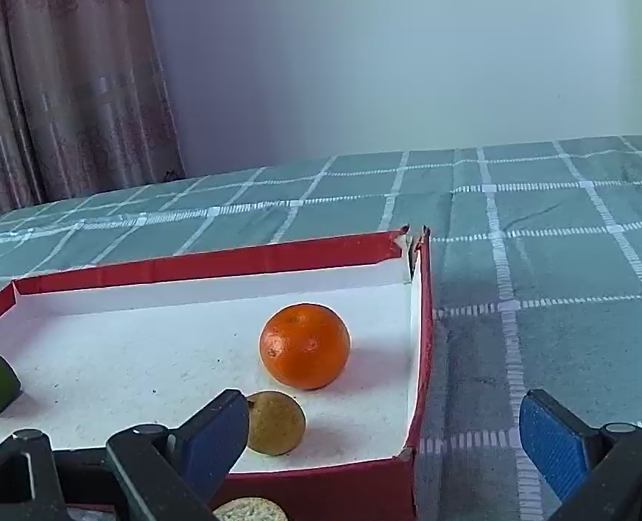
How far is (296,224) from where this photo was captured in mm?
490

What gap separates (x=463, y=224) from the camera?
424 mm

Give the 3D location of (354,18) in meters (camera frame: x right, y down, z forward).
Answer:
(0.062, -0.520, 1.107)

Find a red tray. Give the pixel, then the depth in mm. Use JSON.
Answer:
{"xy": [318, 488], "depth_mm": 177}

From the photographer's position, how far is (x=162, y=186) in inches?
28.72

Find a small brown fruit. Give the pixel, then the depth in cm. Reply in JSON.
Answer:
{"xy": [275, 422], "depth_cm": 22.2}

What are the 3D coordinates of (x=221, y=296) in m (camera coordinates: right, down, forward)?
(-0.067, 0.024, 0.367)

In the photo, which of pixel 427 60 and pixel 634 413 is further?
pixel 427 60

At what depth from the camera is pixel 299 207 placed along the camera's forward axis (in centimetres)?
52.8

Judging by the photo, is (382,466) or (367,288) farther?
(367,288)

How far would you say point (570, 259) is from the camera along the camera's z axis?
0.339 meters

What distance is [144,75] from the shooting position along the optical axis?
4.534ft

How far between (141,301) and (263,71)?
3.289 feet

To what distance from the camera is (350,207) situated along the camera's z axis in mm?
505

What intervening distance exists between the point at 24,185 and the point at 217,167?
21.10 inches

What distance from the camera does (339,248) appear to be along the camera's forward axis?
34.7 cm

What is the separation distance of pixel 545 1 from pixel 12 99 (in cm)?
111.8

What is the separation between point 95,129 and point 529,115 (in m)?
1.020
